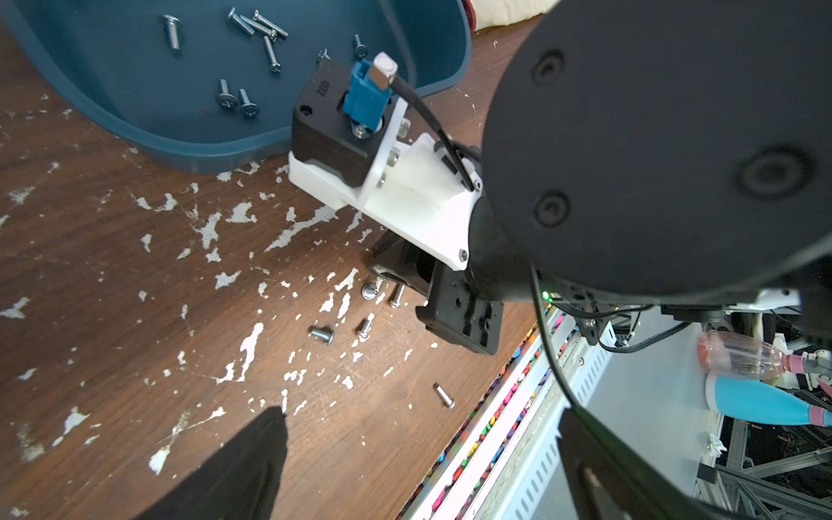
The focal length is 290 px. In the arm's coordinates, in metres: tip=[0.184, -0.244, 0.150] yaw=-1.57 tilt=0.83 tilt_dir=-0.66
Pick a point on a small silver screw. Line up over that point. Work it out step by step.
Small silver screw: pixel (319, 333)
Spot straight below the gripper: (313, 358)
Error right in the picture ≈ 0.001 m
Error up in the picture ≈ 0.018 m
Picture right, in the arm's axes = (cos(yaw), sin(yaw)) = (cos(-1.57), sin(-1.57)) = (0.001, -1.000)
Picture up, in the arm's axes = (-sin(yaw), cos(yaw)) = (1.000, 0.001)
Move = error right * picture right + error up * picture up = 0.001 * (0.001, -1.000) + 0.018 * (1.000, 0.001) = (0.018, -0.001) m
New position = tip + move = (0.184, -0.244) + (0.018, -0.001) = (0.202, -0.245) m
Distance to move = sqrt(0.018^2 + (-0.001)^2) = 0.018 m
Lined up to begin with (within 0.02 m)? 0.018 < 0.02, so yes
